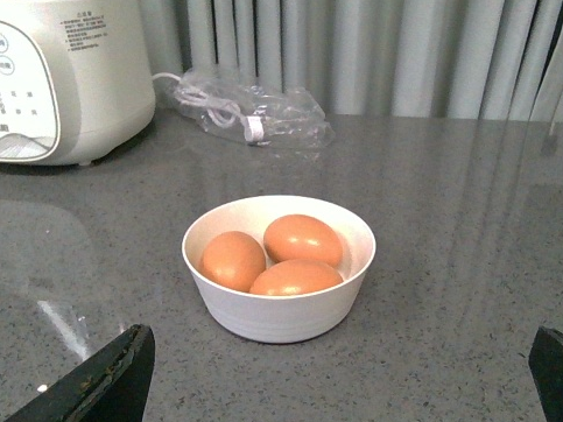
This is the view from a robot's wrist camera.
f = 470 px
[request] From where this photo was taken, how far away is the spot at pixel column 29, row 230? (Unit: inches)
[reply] 15.5
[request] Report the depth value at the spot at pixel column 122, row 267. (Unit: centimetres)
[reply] 34.3
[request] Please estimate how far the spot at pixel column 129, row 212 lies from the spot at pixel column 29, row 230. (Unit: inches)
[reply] 3.2
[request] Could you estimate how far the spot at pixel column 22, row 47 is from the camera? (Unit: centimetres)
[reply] 41.5
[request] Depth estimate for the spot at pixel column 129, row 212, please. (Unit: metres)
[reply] 0.420
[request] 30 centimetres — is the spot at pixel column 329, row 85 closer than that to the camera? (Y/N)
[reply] N
